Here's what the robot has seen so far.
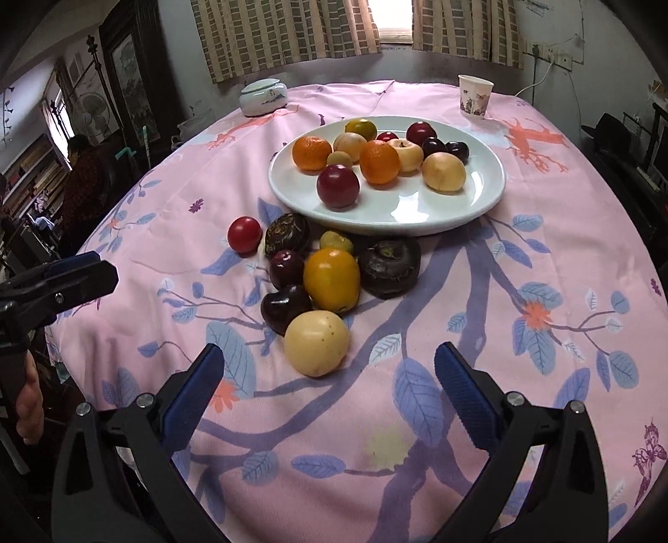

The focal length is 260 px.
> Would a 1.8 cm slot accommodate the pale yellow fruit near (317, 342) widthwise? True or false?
false
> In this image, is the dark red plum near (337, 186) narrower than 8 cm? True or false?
true
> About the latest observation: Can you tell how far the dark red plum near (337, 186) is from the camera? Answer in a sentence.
By my estimate, the dark red plum near (337, 186) is 21.7 cm from the camera.
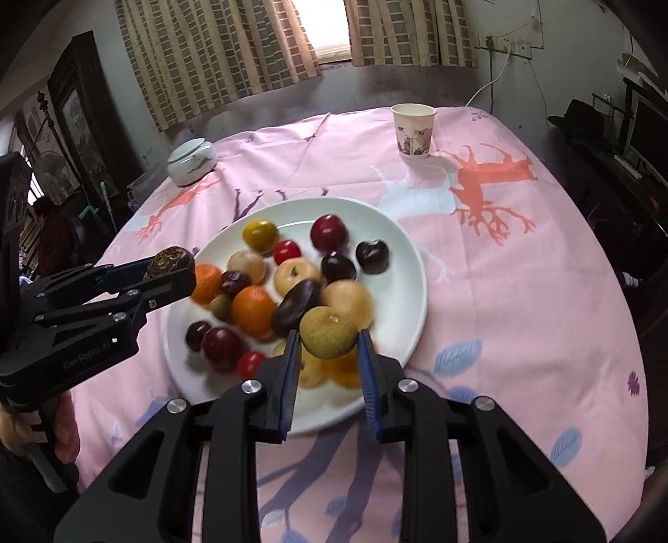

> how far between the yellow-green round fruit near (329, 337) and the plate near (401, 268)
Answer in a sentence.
The plate near (401, 268) lies at a distance from the yellow-green round fruit near (329, 337) of about 13.3 cm.
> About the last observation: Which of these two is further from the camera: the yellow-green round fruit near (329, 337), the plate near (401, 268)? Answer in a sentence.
As for the yellow-green round fruit near (329, 337) and the plate near (401, 268), the farther away is the plate.
